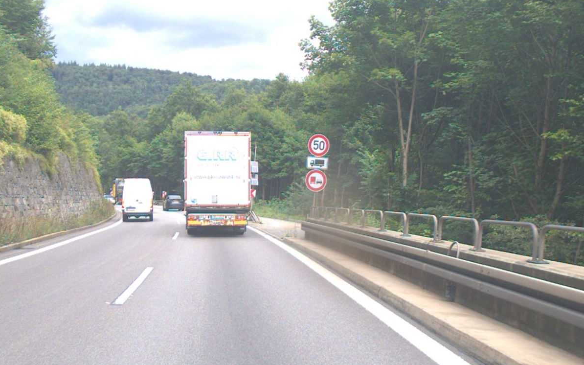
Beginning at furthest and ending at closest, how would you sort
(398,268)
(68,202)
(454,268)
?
(68,202), (398,268), (454,268)

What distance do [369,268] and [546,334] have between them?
24.8 feet

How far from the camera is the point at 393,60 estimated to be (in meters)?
30.1

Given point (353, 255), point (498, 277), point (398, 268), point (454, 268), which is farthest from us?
point (353, 255)

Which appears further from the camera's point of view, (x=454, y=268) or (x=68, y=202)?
(x=68, y=202)

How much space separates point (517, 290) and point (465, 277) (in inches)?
66.4

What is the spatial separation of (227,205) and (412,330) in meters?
20.7

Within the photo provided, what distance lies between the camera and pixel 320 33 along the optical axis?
1216 inches

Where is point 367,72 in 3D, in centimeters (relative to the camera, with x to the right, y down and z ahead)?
(291, -408, 3103)

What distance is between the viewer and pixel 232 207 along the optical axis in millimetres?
29597

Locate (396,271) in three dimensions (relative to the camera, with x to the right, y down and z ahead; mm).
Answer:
(1919, 1560, 14595)

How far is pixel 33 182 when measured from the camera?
32886mm

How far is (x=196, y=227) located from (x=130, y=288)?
18796 mm

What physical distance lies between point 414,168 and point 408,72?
4238 millimetres

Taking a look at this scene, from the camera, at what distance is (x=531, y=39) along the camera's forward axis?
79.5 ft

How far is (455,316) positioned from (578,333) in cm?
207

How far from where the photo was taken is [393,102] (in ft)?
108

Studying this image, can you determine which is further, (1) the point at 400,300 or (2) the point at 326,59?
(2) the point at 326,59

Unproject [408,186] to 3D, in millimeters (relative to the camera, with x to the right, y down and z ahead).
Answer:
(4368, 136, 29932)

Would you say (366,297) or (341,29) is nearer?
(366,297)

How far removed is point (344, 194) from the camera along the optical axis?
6756cm

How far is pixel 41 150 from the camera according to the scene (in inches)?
1423

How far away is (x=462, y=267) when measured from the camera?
1060cm
